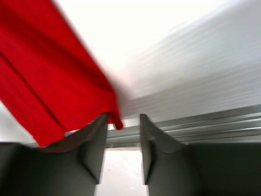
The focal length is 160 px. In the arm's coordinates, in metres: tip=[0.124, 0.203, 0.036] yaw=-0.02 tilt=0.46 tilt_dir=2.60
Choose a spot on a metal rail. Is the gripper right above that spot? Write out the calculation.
Metal rail: at (195, 123)
Spot straight below the gripper: (134, 102)
Gap right in the image ≈ 0.064 m
Gap up in the image ≈ -0.007 m
Image right, in the arm's axes = (cos(yaw), sin(yaw)) = (cos(-0.02), sin(-0.02)) = (1.000, -0.020)
Image up, in the arm's axes = (-sin(yaw), cos(yaw)) = (0.020, 1.000)
Move = gap right * image right + gap up * image up = 0.064 * (1.000, -0.020) + (-0.007) * (0.020, 1.000) = (0.064, -0.008) m
New position = tip + move = (0.124, 0.203) + (0.064, -0.008) = (0.188, 0.195) m
Distance to move = sqrt(0.064^2 + (-0.008)^2) = 0.064 m
Lined up (within 0.02 m)? 0.064 >= 0.02, so no
